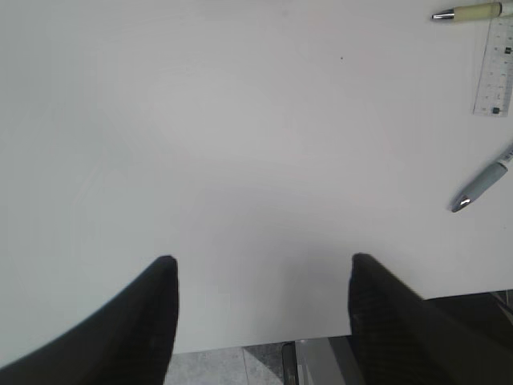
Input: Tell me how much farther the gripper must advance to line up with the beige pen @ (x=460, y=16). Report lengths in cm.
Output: 26.1 cm.
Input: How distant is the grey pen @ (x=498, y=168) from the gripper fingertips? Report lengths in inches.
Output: 11.8 in.
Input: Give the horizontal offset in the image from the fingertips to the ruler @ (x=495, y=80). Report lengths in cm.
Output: Right by 20.1 cm.
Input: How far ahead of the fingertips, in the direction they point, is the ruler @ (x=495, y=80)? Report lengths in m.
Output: 0.249 m.
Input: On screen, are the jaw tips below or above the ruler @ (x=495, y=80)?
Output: Below.
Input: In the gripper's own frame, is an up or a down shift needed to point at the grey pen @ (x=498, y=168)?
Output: Down.
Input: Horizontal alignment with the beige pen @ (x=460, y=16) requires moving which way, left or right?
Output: Right.
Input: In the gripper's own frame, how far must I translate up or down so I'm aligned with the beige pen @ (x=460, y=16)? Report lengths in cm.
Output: Up by 8.1 cm.
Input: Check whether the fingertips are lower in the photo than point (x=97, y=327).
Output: No.
